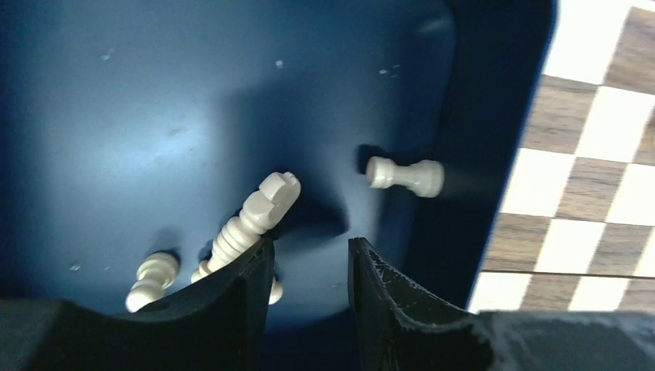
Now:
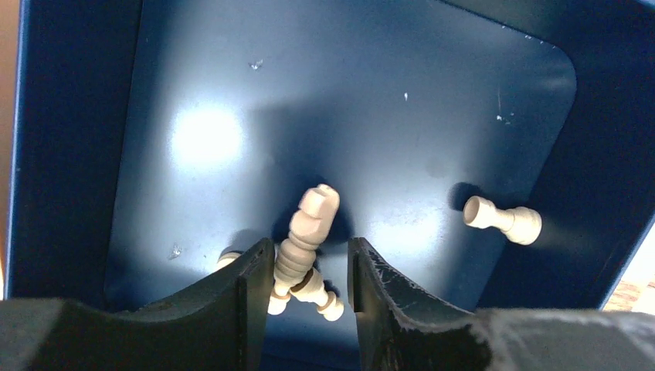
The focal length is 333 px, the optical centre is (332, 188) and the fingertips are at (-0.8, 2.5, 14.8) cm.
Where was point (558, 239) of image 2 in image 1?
[463, 187]
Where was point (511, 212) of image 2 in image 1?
[413, 167]
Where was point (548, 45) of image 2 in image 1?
out of view
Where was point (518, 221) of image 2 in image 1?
[421, 175]
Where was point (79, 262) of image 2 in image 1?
out of view
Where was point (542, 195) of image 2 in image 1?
[444, 146]
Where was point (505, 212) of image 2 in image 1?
[407, 168]
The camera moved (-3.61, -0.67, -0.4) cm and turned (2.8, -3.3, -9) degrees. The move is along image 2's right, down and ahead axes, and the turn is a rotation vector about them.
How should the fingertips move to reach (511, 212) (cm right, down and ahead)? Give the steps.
In image 1: (413, 167)
Lens distortion: small
With the camera's turn undone = (413, 167) rotated by (-2.8, 3.3, 9) degrees = (435, 198)
Shift in x = 435 - 511 = -76 px
Pixels from centre = 435 - 332 = 103 px
Depth = (focal length * move right - pixels from centre * move ahead) / shift = (333 * (-3.61) - 103 * (-0.4)) / (-76) = (-1202.13 - (-41.2)) / (-76) = -1160.93 / (-76) = 15.3 cm
Right of the camera = (x - centre x) * depth / focal length = (511 - 332) * 15.3 / 333 = 8.2 cm
Down from the camera = (y - centre y) * depth / focal length = (212 - 188) * 15.3 / 333 = 1.1 cm
Offset = (right, down, depth) - fingertips = (8.2, 1.1, 15.3) - (-0.8, 2.5, 14.8) = (9.0, -1.4, 0.5) cm
Between the fingers? no
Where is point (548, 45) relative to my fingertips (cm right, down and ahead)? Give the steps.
In image 1: out of view, so can't triangulate
Depth ≈ 13.9 cm
Right of the camera = (x - centre x) * depth / focal length = (548 - 332) * 13.9 / 333 = 9.0 cm
Down from the camera = (y - centre y) * depth / focal length = (45 - 188) * 13.9 / 333 = -6.0 cm
Offset = (right, down, depth) - fingertips = (9.0, -6.0, 13.9) - (-0.8, 2.5, 14.8) = (9.8, -8.5, -0.9) cm
Between the fingers? no
